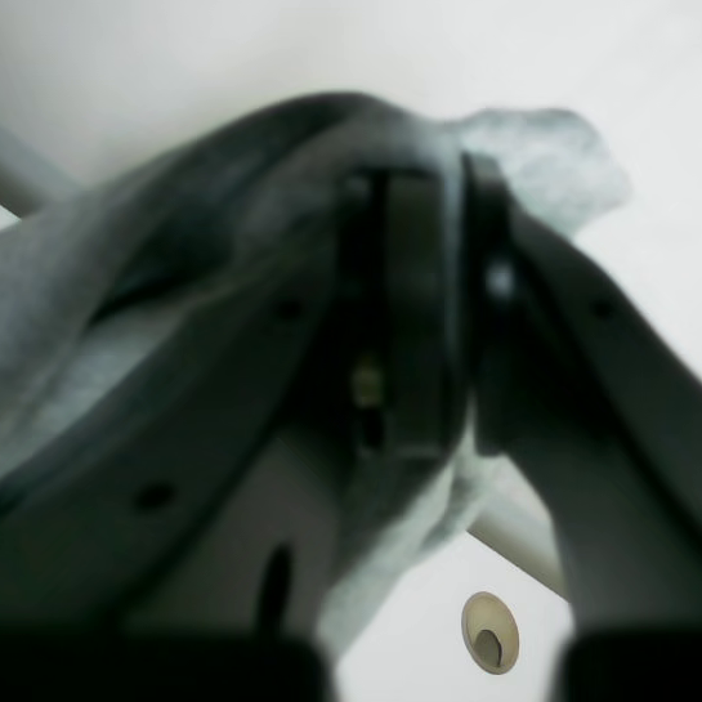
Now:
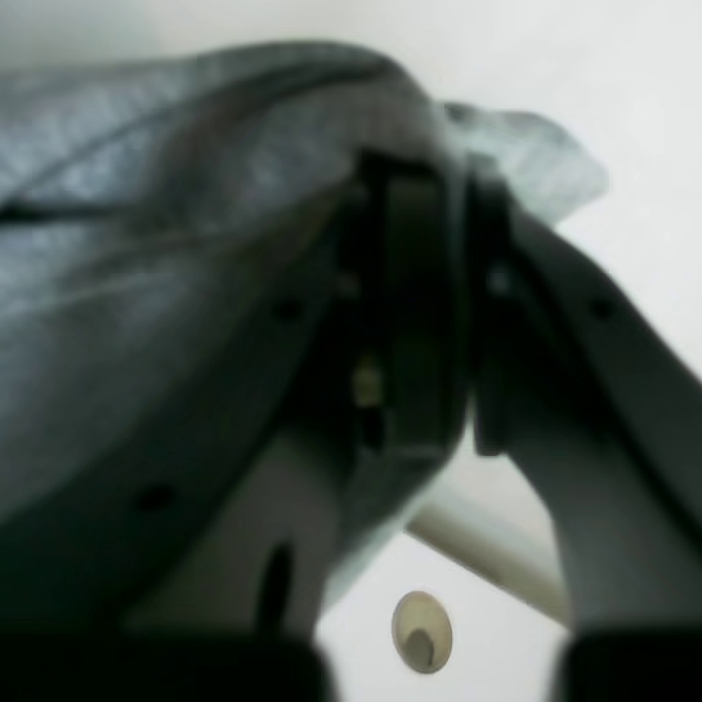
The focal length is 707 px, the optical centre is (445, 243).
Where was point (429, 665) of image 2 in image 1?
[498, 665]
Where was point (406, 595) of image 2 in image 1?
[473, 596]
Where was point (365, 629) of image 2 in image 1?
[434, 626]
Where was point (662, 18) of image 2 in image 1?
out of view
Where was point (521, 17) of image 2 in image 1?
[628, 18]
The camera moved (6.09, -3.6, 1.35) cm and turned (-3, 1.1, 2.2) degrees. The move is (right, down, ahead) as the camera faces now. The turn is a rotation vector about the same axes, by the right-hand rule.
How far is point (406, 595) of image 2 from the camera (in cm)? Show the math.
Same point in image 1: (473, 596)
Lens distortion: small
Without the rotation = (473, 596) rotated by (3, -1.1, -2.2) degrees = (471, 550)
Shift in x = 471 - 406 = 65 px
Pixels from centre = 471 - 445 = 26 px
Depth = (focal length · move right - pixels from centre · move ahead) / shift = (707 · 6.09 - 26 · 1.35) / 65 = (4305.63 - 35.1) / 65 = 4270.53 / 65 = 65.7 cm
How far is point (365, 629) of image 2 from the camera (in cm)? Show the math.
Same point in image 1: (434, 626)
Lens distortion: small
Without the rotation = (434, 626) rotated by (3, -1.1, -2.2) degrees = (435, 580)
Shift in x = 435 - 365 = 70 px
Pixels from centre = 435 - 445 = -10 px
Depth = (focal length · move right - pixels from centre · move ahead) / shift = (707 · 6.09 - (-10) · 1.35) / 70 = (4305.63 - (-13.5)) / 70 = 4319.13 / 70 = 61.7 cm
